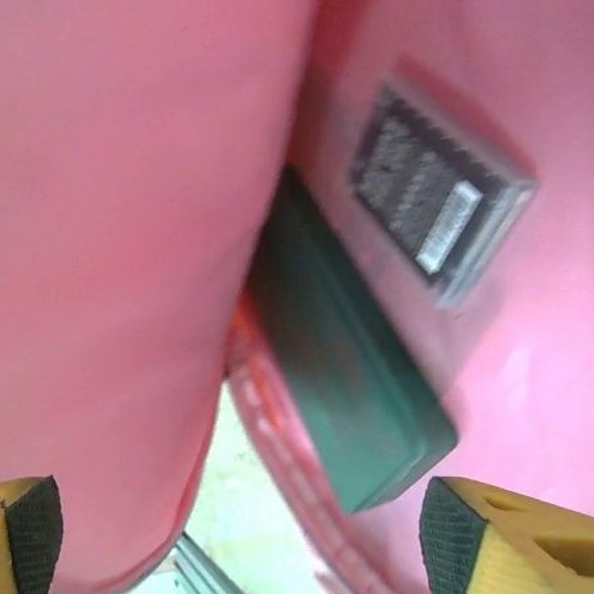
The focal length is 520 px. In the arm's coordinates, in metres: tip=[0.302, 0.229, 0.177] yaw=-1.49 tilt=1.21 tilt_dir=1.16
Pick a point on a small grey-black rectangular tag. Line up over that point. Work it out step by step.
Small grey-black rectangular tag: pixel (437, 198)
Going straight down, the gripper lands: right of the image
Error right in the image ~ -0.063 m
Error up in the image ~ 0.075 m
Image right, in the arm's axes = (cos(yaw), sin(yaw)) = (cos(-1.49), sin(-1.49)) = (0.081, -0.997)
Image up, in the arm's axes = (-sin(yaw), cos(yaw)) = (0.997, 0.081)
Move = error right * image right + error up * image up = -0.063 * (0.081, -0.997) + 0.075 * (0.997, 0.081) = (0.070, 0.069) m
Goal = tip + move = (0.302, 0.229) + (0.070, 0.069) = (0.372, 0.298) m
Distance to move = sqrt(0.070**2 + 0.069**2) = 0.098 m
Lined up to begin with (within 0.02 m)? 0.098 >= 0.02, so no
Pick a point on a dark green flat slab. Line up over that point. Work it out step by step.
Dark green flat slab: pixel (346, 383)
Going straight down, the gripper lands: right of the image
Error right in the image ~ -0.118 m
Error up in the image ~ 0.000 m
Image right, in the arm's axes = (cos(yaw), sin(yaw)) = (cos(-1.49), sin(-1.49)) = (0.081, -0.997)
Image up, in the arm's axes = (-sin(yaw), cos(yaw)) = (0.997, 0.081)
Move = error right * image right + error up * image up = -0.118 * (0.081, -0.997) + 0.000 * (0.997, 0.081) = (-0.010, 0.118) m
Goal = tip + move = (0.302, 0.229) + (-0.010, 0.118) = (0.292, 0.347) m
Distance to move = sqrt((-0.010)**2 + 0.118**2) = 0.118 m
Lined up to begin with (within 0.02 m)? 0.118 >= 0.02, so no
